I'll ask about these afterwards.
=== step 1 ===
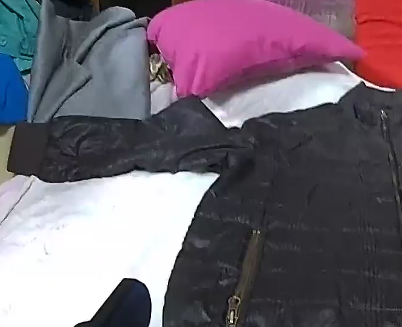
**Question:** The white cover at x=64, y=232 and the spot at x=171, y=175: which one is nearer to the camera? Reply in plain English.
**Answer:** The nearer one is the white cover at x=64, y=232.

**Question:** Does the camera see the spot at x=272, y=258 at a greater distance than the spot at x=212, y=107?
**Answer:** nope

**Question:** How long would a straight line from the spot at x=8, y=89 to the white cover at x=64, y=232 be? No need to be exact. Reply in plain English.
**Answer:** Looks like 0.34 metres.

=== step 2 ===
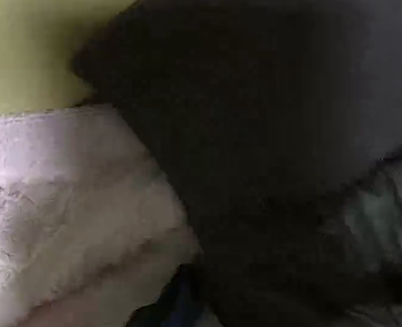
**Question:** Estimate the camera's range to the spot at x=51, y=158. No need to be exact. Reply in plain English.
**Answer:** I'd say 0.11 metres.

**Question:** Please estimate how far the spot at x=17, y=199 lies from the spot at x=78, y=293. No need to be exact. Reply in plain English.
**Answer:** Estimated: 0.03 metres.

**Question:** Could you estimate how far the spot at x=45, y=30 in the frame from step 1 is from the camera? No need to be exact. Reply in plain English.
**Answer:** I'd say 0.73 metres.

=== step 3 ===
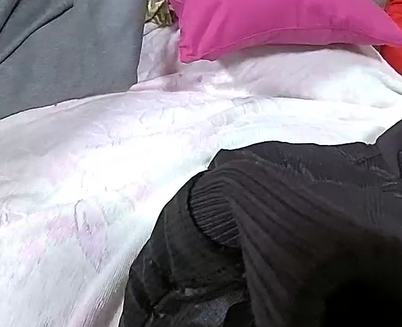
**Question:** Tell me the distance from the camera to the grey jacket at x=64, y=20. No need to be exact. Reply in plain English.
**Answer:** Its depth is about 0.54 metres.

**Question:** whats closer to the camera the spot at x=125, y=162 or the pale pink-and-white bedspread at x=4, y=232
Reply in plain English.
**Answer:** The closer one is the pale pink-and-white bedspread at x=4, y=232.

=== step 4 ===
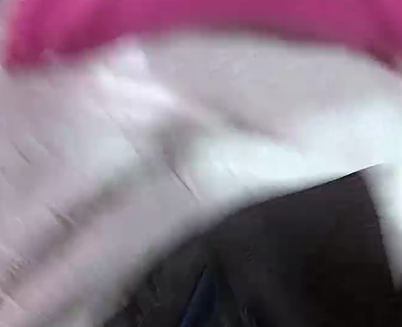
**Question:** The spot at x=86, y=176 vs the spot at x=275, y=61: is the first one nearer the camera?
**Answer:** yep

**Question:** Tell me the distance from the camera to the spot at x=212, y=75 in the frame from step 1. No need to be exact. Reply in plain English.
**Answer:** It's roughly 0.73 metres from the lens.

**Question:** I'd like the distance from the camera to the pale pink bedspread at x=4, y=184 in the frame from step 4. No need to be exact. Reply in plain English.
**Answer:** Roughly 0.21 metres.

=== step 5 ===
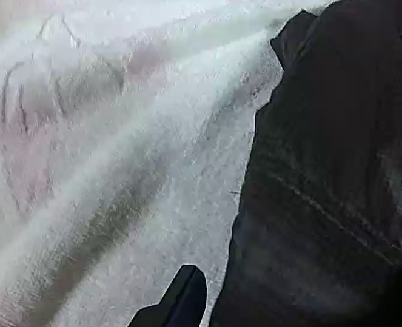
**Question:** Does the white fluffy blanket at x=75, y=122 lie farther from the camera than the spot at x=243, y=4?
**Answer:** nope

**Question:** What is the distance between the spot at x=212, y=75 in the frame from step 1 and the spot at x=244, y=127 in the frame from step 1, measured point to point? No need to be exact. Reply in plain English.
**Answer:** Roughly 0.14 metres.

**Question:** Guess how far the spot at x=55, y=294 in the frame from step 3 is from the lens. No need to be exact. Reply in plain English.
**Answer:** 0.29 metres, roughly.

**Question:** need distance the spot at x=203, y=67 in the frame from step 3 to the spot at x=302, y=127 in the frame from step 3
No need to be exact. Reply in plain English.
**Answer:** 0.21 metres

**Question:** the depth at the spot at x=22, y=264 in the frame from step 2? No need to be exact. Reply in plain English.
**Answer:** The spot at x=22, y=264 in the frame from step 2 sits about 0.10 metres away.

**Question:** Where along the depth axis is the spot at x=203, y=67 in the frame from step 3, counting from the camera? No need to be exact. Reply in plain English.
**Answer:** I'd say 0.62 metres.

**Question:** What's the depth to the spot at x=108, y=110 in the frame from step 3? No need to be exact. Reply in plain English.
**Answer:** It's 0.52 metres away.

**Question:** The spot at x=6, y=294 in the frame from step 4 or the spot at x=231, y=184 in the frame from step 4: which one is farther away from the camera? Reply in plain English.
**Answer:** The spot at x=231, y=184 in the frame from step 4, I'd say.

